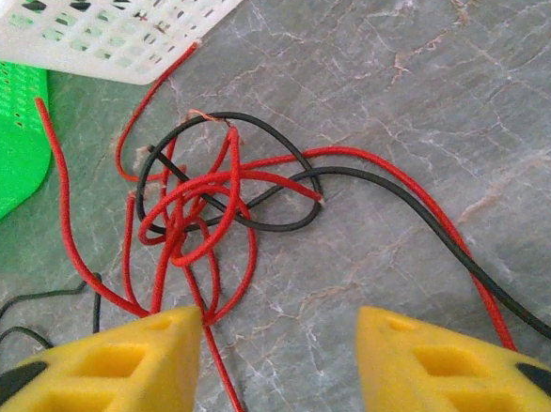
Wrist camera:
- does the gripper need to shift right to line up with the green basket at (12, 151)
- no
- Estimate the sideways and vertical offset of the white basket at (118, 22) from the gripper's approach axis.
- 78 millimeters to the left and 67 millimeters up
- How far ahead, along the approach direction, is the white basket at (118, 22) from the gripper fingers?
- approx. 126 millimeters
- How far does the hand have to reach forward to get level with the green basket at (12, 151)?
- approx. 173 millimeters
